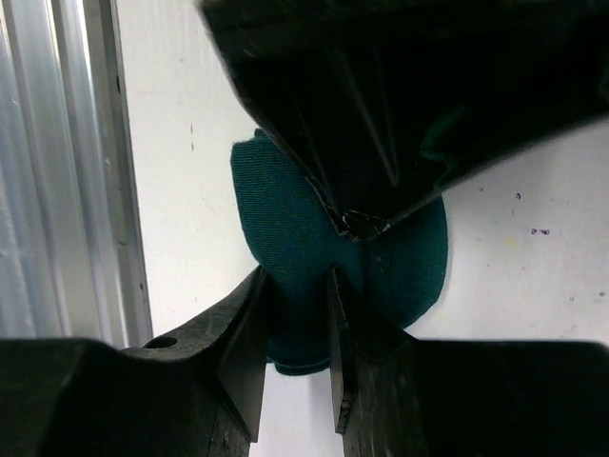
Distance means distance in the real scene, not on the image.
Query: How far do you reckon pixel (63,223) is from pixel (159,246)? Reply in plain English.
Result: 5.9 centimeters
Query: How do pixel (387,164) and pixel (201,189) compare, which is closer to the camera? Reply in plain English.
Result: Pixel (387,164).
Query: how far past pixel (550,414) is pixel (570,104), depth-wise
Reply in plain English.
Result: Pixel (570,104) is farther by 3.1 centimeters.
